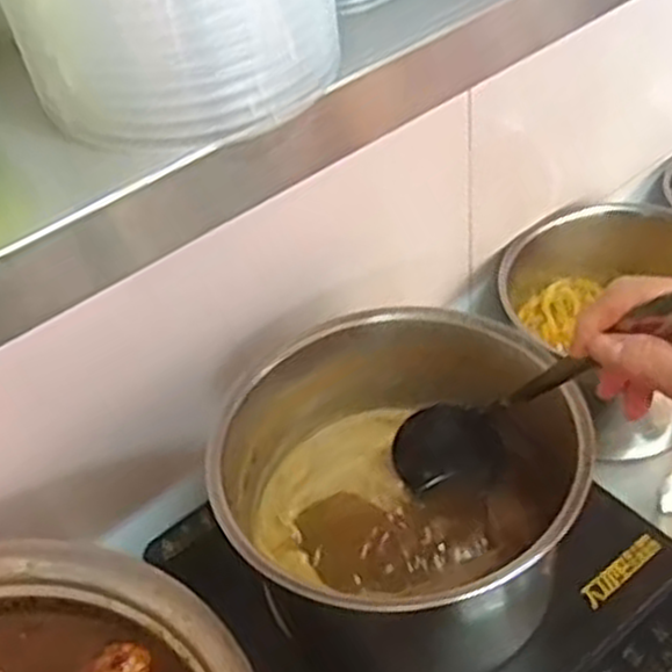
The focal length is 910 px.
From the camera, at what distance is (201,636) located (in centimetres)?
45.8

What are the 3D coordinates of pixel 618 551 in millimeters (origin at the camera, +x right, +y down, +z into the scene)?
(197, 151, 603)

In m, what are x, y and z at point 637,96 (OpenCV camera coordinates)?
(0.298, -0.229, 0.912)

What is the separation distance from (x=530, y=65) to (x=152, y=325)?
16.49 inches

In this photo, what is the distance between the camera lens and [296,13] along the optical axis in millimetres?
290

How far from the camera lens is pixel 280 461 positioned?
60.2 centimetres

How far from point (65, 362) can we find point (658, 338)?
40.1cm

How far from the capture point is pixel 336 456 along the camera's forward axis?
61.9cm

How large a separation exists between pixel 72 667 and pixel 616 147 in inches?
27.57

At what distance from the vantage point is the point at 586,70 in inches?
34.47

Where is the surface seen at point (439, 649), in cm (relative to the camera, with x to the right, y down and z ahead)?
(6.4, 19.6, 53.9)

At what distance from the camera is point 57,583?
0.498 m

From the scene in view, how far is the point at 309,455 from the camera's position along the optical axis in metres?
0.619

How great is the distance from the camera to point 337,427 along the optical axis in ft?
2.089

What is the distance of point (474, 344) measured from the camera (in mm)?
578

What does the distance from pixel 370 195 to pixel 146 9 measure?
1.470 ft

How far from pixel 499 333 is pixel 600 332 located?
0.168m
